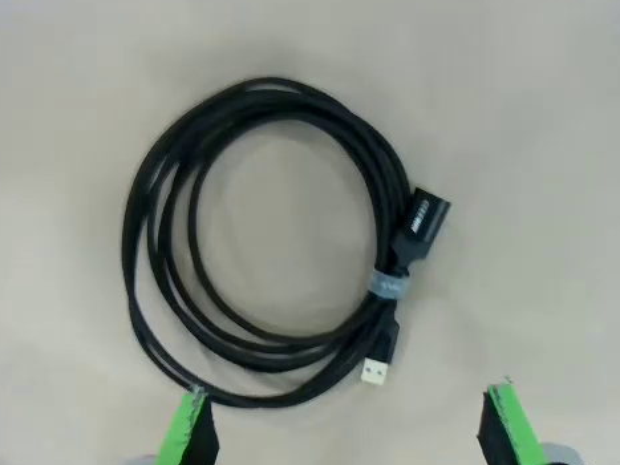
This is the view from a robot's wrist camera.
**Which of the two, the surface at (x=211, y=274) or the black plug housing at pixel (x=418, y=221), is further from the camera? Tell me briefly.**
The surface at (x=211, y=274) is more distant.

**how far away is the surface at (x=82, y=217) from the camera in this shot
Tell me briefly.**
Estimated at 10.7 inches.

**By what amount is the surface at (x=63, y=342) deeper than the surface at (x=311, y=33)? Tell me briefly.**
By about 1.7 inches.

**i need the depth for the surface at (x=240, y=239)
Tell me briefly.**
Roughly 10.0 inches.

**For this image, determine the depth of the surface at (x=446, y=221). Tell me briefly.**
Roughly 9.1 inches.

